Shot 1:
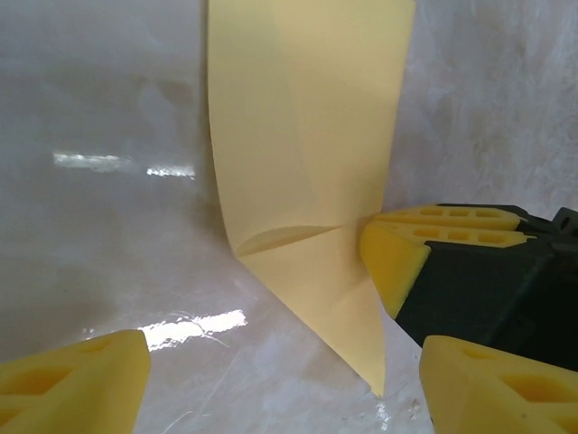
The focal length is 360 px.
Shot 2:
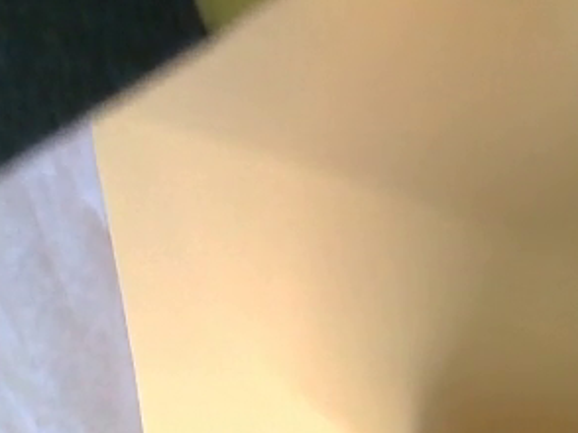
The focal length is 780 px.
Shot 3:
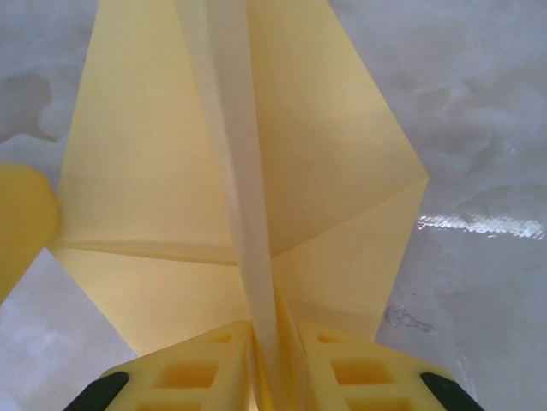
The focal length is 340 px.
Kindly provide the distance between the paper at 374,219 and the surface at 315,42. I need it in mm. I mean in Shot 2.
21 mm
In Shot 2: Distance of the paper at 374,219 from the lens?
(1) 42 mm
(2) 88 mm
(2) 88 mm
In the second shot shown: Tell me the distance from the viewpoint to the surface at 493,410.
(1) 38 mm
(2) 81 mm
(2) 81 mm
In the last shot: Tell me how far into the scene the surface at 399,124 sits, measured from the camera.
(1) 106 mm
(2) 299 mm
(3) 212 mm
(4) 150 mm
(1) 106 mm
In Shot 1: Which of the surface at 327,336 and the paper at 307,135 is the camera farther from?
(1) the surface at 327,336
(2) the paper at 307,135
(1) the surface at 327,336
